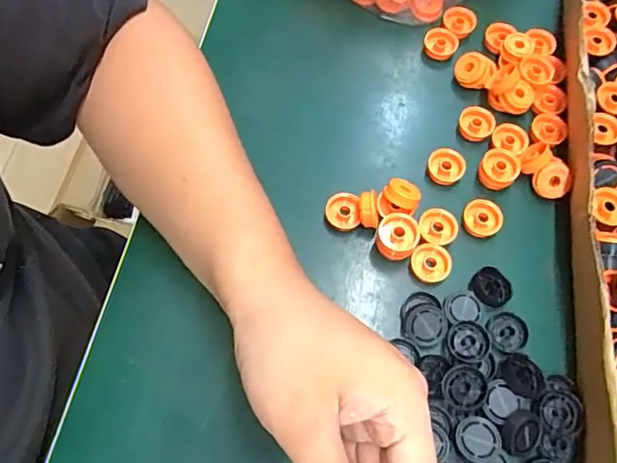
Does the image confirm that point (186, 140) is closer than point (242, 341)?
No

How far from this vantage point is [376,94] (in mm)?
404

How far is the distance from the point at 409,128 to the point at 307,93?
0.267ft

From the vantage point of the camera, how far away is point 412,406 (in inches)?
8.96

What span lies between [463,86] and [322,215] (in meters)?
0.153

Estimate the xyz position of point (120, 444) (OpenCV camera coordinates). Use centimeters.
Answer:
(-10.9, 12.4, 31.2)

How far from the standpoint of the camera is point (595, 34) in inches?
15.03

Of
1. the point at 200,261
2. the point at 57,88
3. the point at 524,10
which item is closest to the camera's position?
the point at 200,261

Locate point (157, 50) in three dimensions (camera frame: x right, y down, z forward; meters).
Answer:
(-0.092, -0.111, 0.327)

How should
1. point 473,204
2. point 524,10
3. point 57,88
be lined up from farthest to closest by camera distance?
1. point 524,10
2. point 473,204
3. point 57,88

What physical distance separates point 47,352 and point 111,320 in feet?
0.167

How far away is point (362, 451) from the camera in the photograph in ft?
0.857

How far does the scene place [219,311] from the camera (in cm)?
33.6

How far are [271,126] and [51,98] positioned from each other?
0.477ft

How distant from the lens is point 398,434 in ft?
0.741

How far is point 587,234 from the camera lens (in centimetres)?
31.5

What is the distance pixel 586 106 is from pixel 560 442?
20.8 cm

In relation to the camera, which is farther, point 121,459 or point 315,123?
point 315,123

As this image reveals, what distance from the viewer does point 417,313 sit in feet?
1.060

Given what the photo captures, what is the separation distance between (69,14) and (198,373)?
0.215m

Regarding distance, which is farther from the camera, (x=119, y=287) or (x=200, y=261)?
(x=119, y=287)

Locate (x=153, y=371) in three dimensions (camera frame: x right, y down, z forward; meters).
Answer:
(-0.095, 0.086, 0.329)

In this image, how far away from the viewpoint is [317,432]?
0.222 metres
